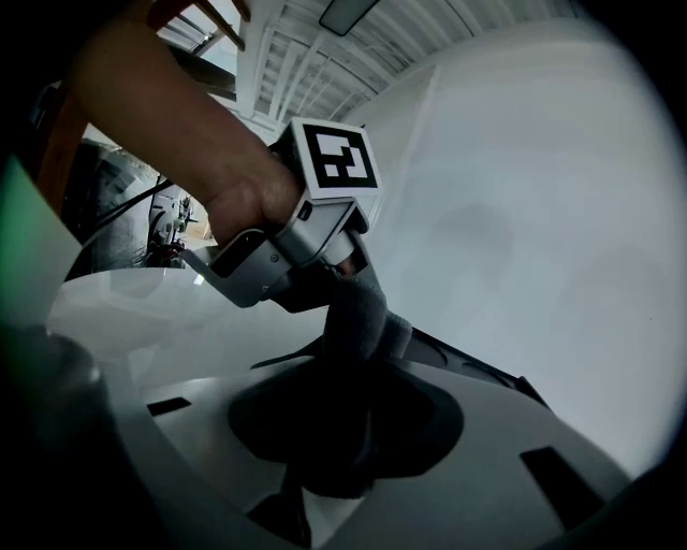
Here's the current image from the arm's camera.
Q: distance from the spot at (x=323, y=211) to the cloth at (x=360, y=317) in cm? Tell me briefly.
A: Approximately 8.3cm.
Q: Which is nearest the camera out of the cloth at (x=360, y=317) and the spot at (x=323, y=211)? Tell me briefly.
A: The cloth at (x=360, y=317), it seems.
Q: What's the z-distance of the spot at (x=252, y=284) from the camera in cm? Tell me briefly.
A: The spot at (x=252, y=284) sits about 11.9cm away.
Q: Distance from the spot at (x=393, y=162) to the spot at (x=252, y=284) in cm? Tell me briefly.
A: Roughly 70.7cm.
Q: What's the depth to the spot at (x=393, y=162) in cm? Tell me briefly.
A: 57.5cm or so.
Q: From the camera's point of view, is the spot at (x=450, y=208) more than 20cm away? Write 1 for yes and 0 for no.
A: 1
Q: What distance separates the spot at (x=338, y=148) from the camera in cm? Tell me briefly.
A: Estimated at 11.5cm.
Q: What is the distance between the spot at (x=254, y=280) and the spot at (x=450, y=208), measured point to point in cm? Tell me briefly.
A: Roughly 44.7cm.
